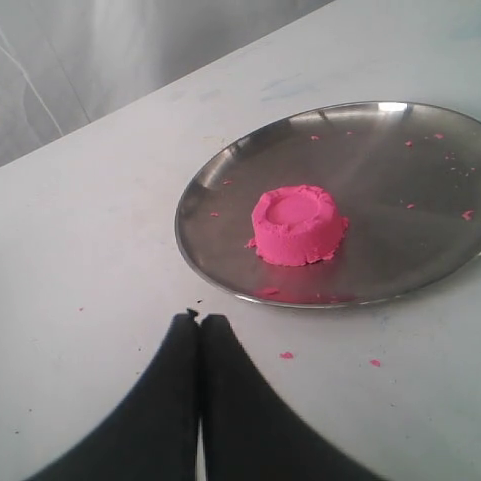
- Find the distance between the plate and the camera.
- ~331 millimeters
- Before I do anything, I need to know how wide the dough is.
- ~67 millimeters
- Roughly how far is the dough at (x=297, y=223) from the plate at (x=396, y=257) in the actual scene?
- ~68 millimeters
